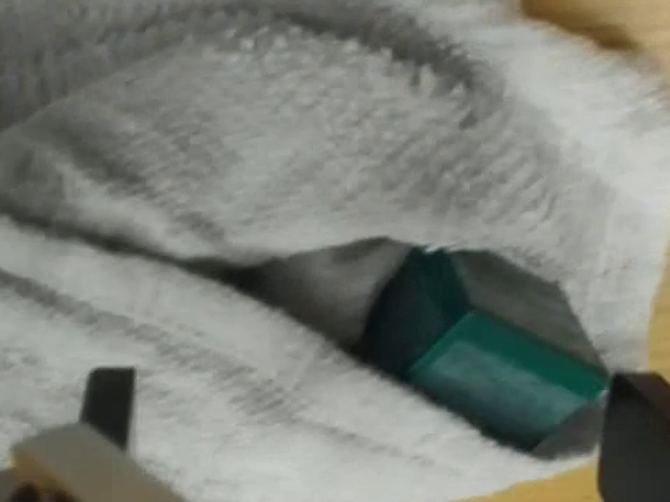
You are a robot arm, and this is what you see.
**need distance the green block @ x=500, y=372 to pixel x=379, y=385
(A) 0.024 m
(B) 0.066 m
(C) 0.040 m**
(A)

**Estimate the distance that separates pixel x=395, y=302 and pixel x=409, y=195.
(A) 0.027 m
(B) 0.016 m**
(A)

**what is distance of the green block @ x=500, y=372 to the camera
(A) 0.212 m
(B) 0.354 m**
(A)

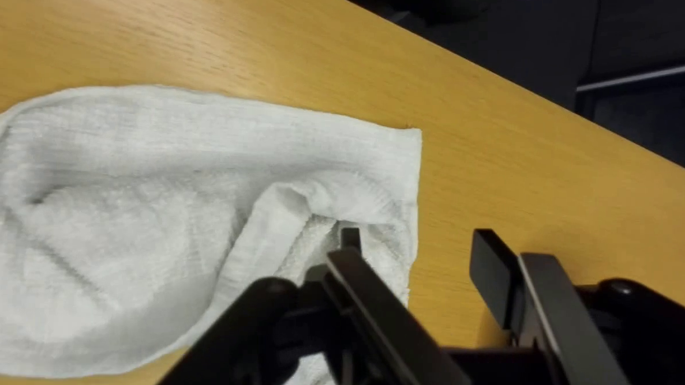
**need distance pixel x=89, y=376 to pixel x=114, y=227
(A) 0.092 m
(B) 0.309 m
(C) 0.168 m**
(A)

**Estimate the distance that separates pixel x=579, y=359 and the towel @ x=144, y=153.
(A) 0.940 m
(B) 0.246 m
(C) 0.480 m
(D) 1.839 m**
(B)

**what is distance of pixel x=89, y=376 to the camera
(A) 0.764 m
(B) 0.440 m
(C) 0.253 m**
(C)

